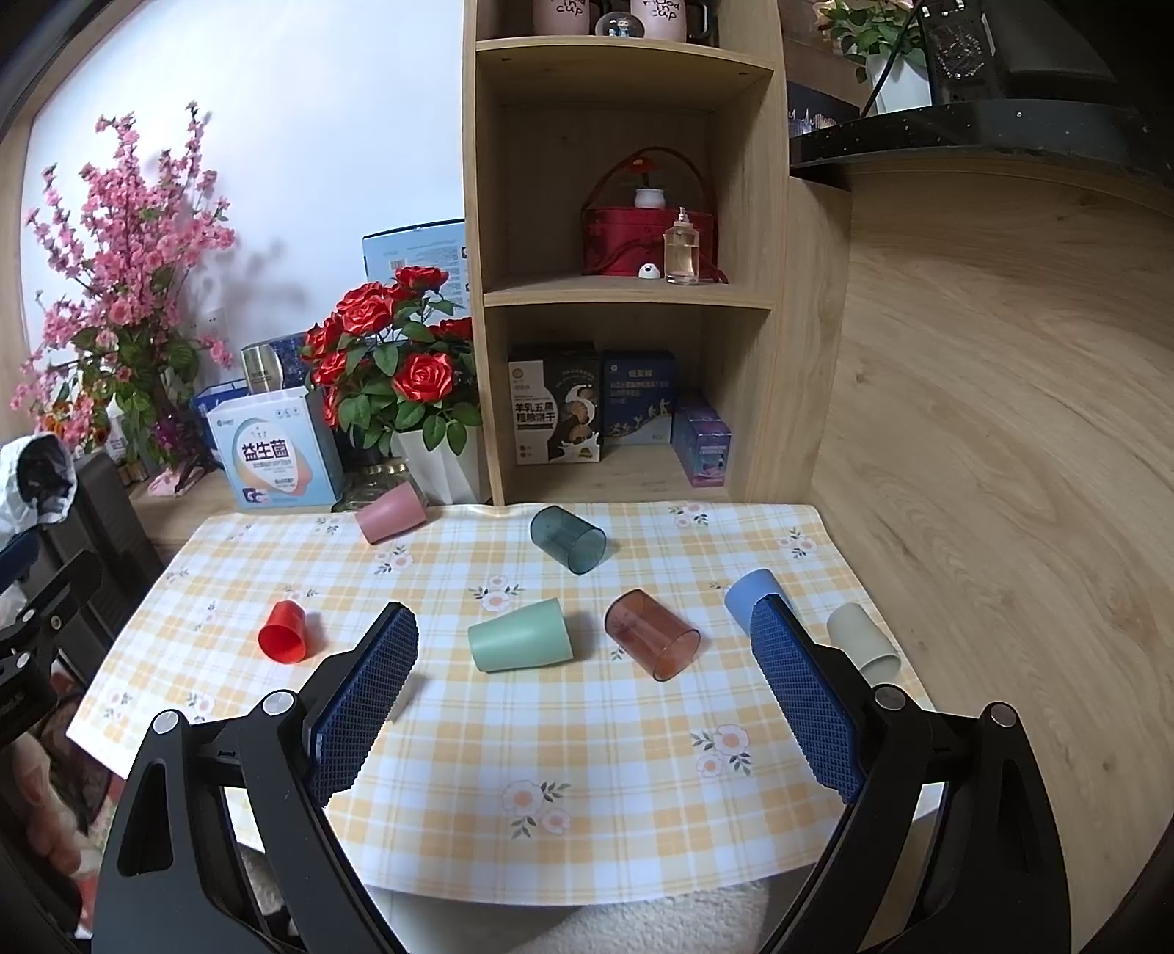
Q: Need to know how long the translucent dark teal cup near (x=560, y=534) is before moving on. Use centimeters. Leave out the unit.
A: 11.0
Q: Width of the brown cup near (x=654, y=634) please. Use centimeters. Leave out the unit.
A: 6.2
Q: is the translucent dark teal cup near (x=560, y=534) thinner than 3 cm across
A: No.
